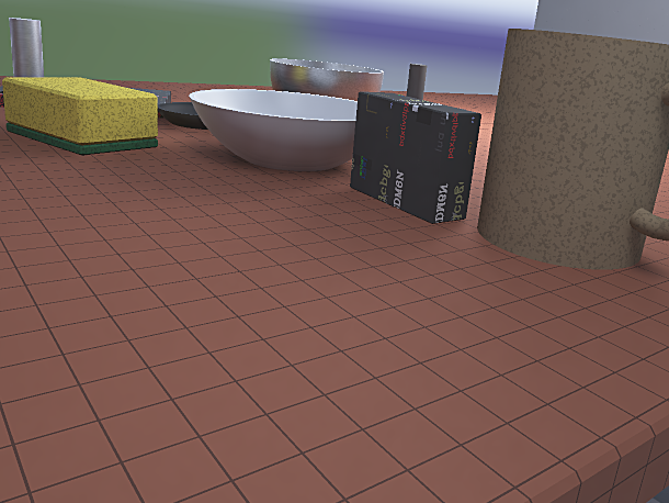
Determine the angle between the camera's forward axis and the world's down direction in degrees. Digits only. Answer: 70
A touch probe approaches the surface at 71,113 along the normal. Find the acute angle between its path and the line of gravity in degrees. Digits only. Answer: 90
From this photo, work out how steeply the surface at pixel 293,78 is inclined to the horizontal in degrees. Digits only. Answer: 84
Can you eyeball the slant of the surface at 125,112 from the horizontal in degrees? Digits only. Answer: 90
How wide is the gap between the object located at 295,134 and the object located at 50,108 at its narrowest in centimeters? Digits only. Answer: 2.4
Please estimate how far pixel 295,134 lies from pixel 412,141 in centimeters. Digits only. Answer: 7.9
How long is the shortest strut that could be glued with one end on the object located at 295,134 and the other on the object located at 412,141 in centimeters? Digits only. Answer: 0.7
